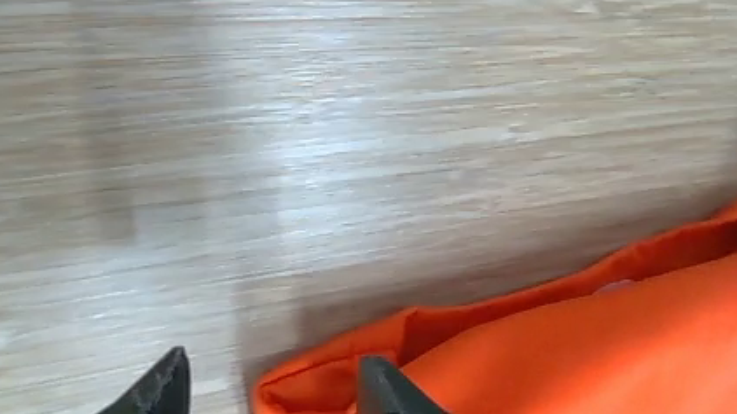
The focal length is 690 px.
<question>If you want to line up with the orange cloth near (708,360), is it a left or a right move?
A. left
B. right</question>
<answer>B</answer>
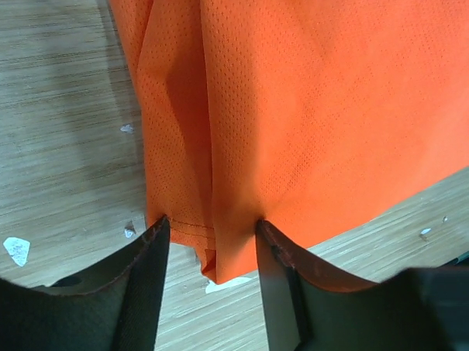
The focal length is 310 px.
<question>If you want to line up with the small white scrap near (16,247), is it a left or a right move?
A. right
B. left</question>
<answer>B</answer>
